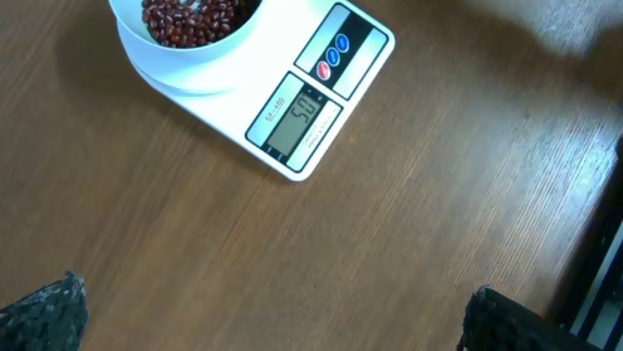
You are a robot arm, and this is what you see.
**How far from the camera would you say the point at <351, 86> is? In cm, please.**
34.3

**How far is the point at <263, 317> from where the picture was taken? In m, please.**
0.334

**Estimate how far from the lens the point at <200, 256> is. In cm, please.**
33.9

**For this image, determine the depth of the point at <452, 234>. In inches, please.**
13.6

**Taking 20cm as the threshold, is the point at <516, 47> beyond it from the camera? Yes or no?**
yes

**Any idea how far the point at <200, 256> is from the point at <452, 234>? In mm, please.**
210

